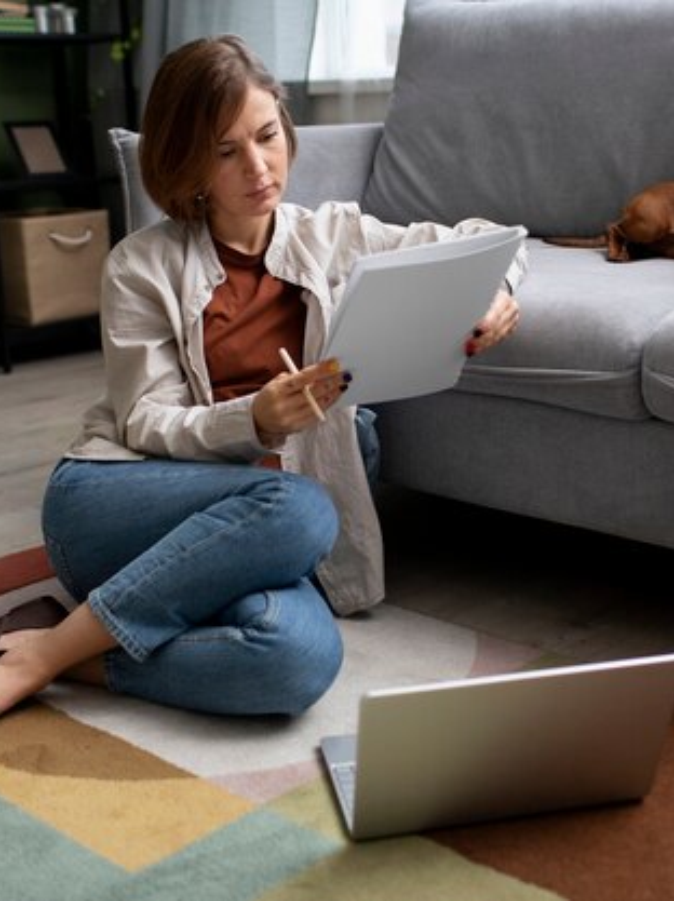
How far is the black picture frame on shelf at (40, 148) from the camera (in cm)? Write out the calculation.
Edge pixels: (4, 124), (67, 172)
True size: about 23.2 cm
Size in pixels = sqrt((67 - 4)^2 + (172 - 124)^2) = 79 px
Focal length: about 1260 px
Depth = focal length * true size / size in pixels = 1260 * 23.2 / 79 = 370.0 cm
